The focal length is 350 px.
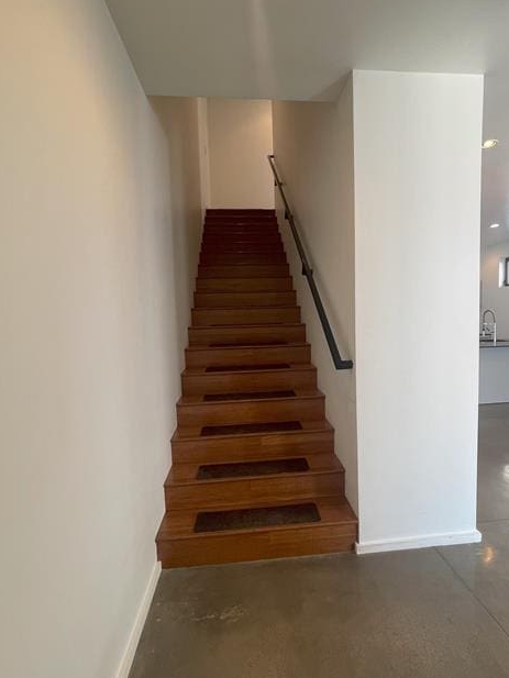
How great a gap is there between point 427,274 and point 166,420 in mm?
1681

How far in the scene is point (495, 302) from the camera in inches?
261

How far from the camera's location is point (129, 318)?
1.52 meters

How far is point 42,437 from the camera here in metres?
0.86

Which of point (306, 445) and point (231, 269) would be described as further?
point (231, 269)

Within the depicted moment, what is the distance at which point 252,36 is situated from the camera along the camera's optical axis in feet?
4.82

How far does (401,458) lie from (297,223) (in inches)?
94.5

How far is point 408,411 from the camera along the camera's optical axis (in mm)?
1793

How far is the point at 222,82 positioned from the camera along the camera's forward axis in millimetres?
1800

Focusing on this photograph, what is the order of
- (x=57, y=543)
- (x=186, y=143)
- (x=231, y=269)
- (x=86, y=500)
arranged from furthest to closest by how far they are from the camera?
(x=231, y=269) > (x=186, y=143) > (x=86, y=500) > (x=57, y=543)

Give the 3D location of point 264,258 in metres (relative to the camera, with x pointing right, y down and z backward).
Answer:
(0.13, -0.91, -4.01)

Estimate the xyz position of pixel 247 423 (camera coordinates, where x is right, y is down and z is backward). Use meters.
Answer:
(-0.04, 0.59, -2.44)

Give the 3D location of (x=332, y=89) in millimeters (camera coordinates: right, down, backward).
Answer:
(421, -1319, -1839)

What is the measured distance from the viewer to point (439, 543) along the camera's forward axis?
72.6 inches

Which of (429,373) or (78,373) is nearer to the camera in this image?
(78,373)

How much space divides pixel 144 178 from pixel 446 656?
2441 millimetres

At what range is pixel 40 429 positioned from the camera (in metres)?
0.85

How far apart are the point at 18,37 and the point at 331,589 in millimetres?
2176

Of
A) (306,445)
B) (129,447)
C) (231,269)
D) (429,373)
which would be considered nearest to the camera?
(129,447)

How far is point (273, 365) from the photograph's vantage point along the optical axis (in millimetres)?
2919

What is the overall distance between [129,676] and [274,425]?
1.41 meters

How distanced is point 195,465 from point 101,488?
1.07 m

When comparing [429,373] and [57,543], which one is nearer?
[57,543]
